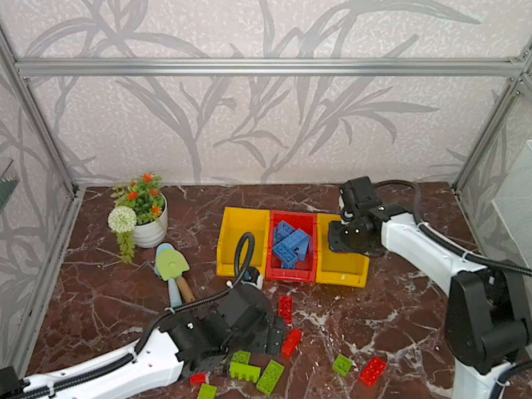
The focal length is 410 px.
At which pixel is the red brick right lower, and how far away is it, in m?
(372, 372), 0.860 m
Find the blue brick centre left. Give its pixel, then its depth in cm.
(286, 257), 101.0 cm
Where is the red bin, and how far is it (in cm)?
(305, 272), 99.7 cm
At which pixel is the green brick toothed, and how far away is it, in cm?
(246, 373), 85.5 cm
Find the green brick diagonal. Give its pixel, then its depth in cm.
(270, 378), 85.0 cm
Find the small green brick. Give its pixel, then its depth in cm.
(342, 365), 87.3 cm
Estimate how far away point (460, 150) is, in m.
1.186
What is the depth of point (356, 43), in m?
0.943
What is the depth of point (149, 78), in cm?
100.1
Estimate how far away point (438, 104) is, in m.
1.071
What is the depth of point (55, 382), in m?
0.450
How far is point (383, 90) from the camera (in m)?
1.035
